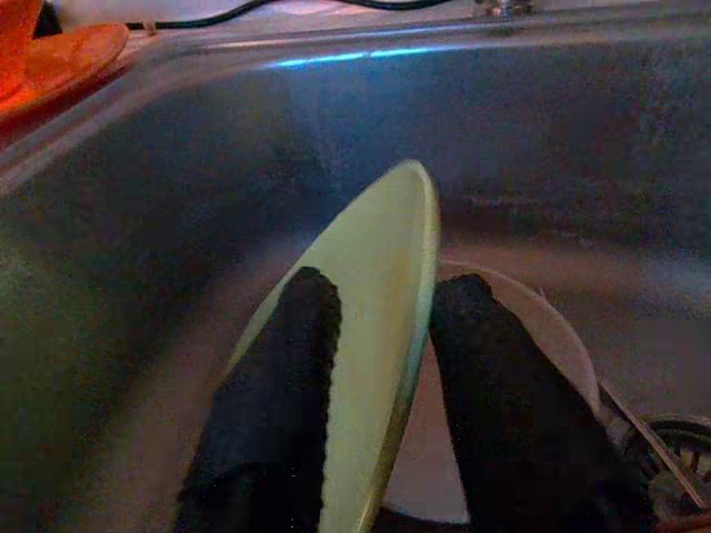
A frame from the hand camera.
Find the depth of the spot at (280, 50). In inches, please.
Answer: The spot at (280, 50) lies at roughly 12.2 in from the camera.
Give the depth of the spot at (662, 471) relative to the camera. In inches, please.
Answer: The picture puts the spot at (662, 471) at a depth of 10.2 in.
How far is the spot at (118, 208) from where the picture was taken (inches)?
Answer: From the lens, the spot at (118, 208) is about 10.7 in away.
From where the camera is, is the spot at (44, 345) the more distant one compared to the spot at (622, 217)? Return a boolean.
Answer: false
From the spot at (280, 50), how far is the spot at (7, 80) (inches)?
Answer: The vector from the spot at (280, 50) to the spot at (7, 80) has a length of 6.6 in.
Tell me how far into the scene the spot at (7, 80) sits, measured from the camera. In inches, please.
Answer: From the viewpoint of this photo, the spot at (7, 80) is 10.5 in away.
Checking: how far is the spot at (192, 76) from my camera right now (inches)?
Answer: The camera sees the spot at (192, 76) at a depth of 11.9 in.
